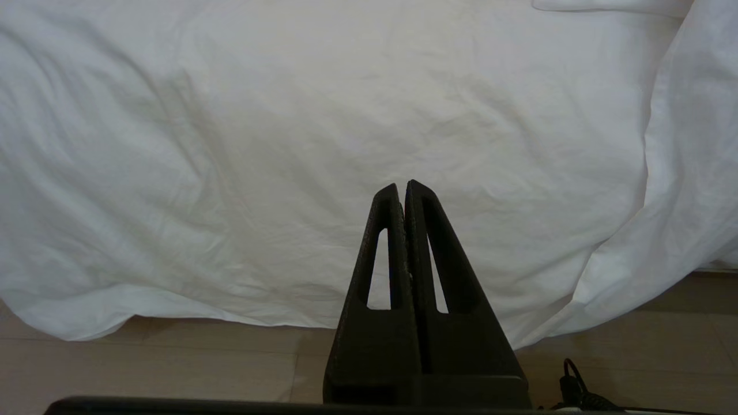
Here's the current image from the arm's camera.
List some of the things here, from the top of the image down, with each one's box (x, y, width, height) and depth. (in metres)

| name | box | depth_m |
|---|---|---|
| white bed sheet | [0, 1, 725, 346] | 0.411 |
| black cable | [552, 359, 73, 53] | 0.719 |

